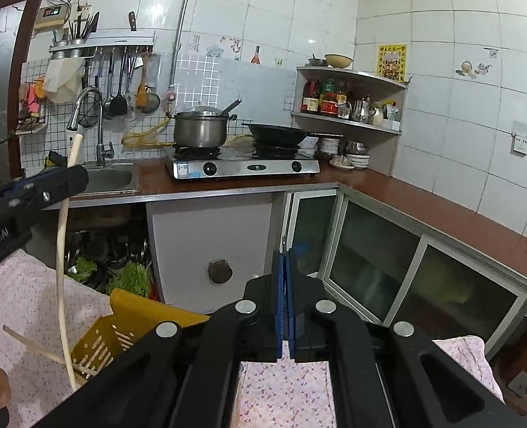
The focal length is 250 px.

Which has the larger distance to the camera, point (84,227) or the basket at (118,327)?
point (84,227)
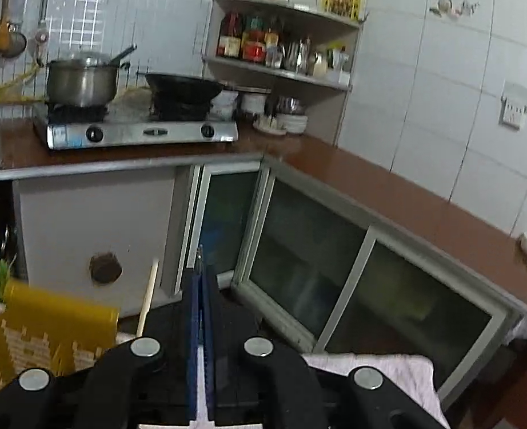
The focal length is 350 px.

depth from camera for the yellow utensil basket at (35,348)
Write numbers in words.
twenty-six centimetres
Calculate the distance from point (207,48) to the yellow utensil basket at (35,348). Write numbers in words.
one hundred sixty-four centimetres
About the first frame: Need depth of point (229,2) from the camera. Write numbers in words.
one hundred six centimetres
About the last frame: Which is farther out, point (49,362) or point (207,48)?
point (207,48)
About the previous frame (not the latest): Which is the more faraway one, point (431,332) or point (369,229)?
point (369,229)
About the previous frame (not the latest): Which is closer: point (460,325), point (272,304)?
point (272,304)
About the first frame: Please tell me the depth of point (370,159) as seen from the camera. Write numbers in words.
one hundred sixty-three centimetres
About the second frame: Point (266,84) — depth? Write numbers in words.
one hundred eighty-three centimetres
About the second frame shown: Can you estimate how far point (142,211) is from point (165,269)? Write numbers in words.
thirty-one centimetres
